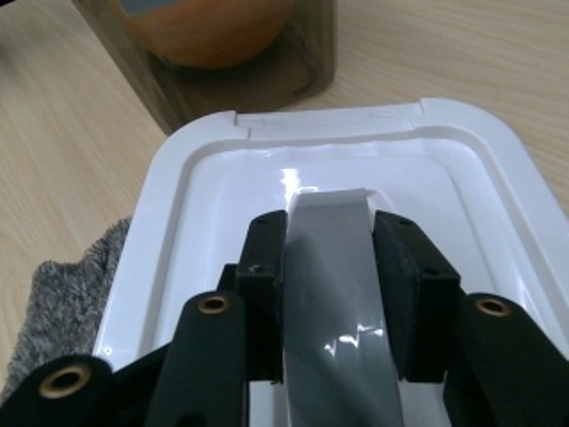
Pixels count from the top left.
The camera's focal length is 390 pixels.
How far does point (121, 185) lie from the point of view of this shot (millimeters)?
Maybe 243 millimeters.
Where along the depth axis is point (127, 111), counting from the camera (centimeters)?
About 29.7 centimeters.
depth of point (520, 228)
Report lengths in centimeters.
Looks like 14.0 centimeters.
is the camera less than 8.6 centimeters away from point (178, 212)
no
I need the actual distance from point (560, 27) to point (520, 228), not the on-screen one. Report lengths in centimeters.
Straight line: 20.7 centimeters.
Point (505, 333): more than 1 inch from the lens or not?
yes
